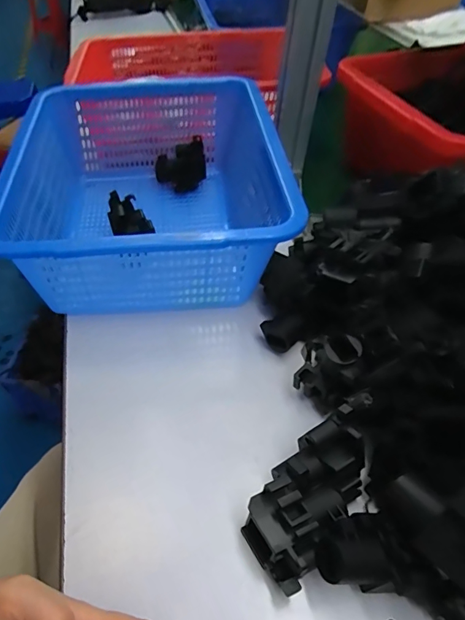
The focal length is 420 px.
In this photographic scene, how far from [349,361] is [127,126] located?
52.5 centimetres

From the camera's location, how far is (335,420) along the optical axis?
12.72 inches

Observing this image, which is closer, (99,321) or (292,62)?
(99,321)

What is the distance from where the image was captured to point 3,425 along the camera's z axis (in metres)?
1.149

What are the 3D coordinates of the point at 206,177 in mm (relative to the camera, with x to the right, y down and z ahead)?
(-46, -188, 692)

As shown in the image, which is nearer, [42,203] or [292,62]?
[42,203]

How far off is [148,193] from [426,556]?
608 mm

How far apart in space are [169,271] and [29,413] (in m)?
0.986

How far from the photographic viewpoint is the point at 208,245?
1.280 feet

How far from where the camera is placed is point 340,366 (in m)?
0.362

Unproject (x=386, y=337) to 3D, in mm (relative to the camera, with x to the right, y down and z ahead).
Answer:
(122, 28, 367)

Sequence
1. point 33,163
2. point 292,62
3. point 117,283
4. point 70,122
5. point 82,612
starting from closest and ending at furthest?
point 82,612 → point 117,283 → point 33,163 → point 292,62 → point 70,122

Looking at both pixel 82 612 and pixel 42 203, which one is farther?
pixel 42 203

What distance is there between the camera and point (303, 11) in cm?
56.0

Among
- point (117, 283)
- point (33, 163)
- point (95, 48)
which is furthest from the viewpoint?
point (95, 48)

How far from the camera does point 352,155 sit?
31.14 inches

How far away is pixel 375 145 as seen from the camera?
76.4cm

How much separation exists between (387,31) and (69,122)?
111.4 cm

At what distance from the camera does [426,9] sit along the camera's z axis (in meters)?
1.500

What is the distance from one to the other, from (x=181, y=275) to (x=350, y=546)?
0.287 meters

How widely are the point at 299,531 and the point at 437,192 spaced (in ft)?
1.081

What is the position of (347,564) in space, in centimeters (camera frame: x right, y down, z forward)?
(7.3, 16.0, 24.9)

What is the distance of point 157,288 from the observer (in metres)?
0.449
